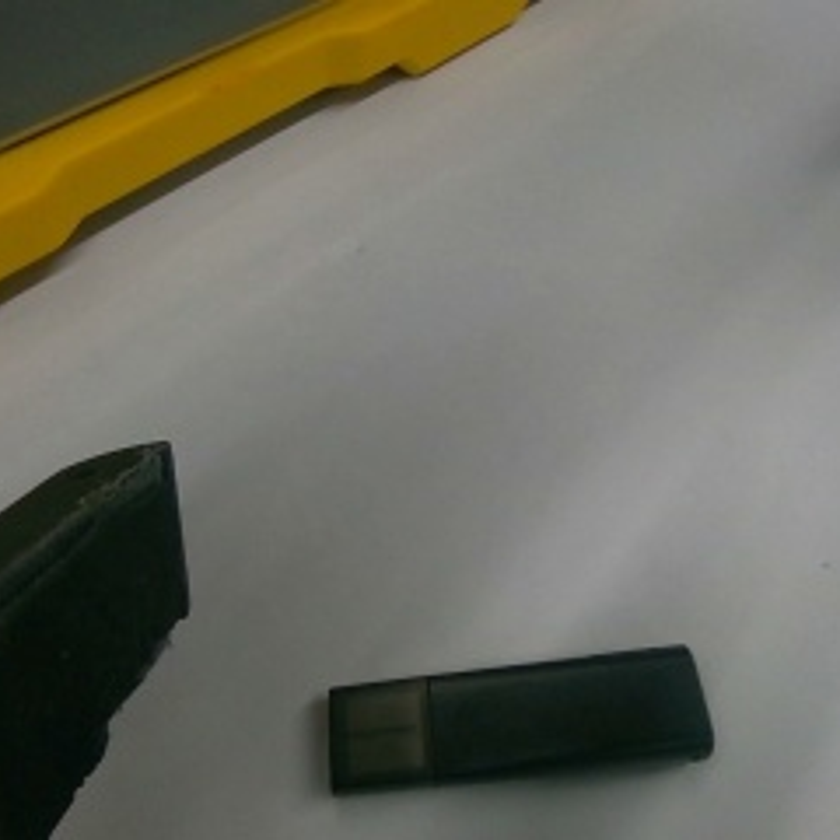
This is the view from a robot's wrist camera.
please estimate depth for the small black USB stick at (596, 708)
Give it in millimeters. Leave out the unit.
122
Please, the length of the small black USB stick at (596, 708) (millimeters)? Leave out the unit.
61
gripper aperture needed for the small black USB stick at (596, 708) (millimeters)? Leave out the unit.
15
